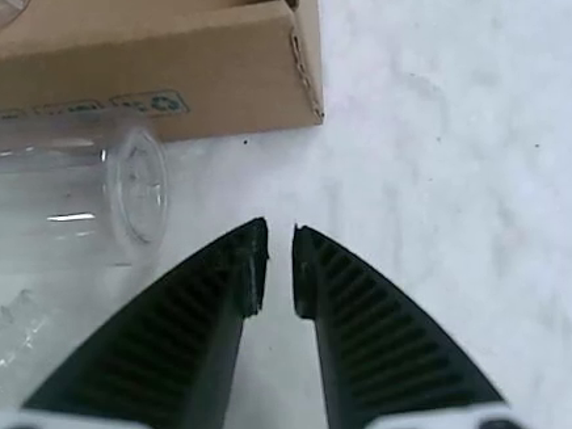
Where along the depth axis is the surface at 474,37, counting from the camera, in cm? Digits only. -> 18.2
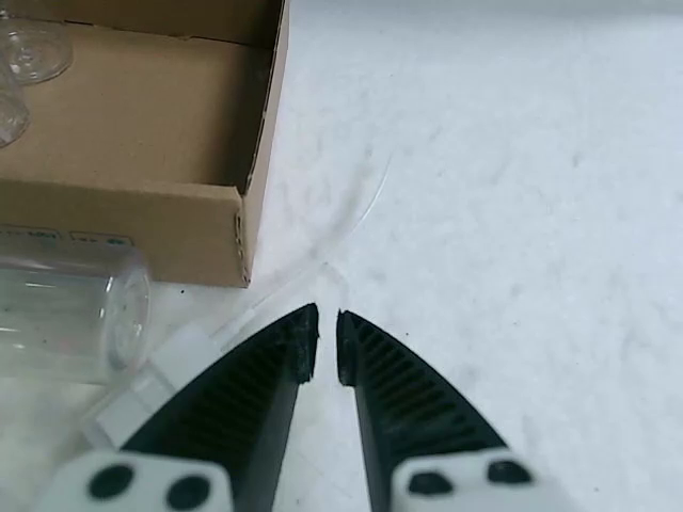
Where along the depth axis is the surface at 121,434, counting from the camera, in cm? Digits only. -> 13.8
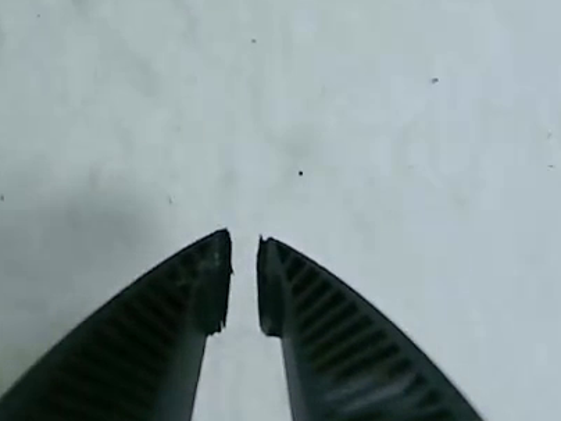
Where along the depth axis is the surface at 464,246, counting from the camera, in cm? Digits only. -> 19.0
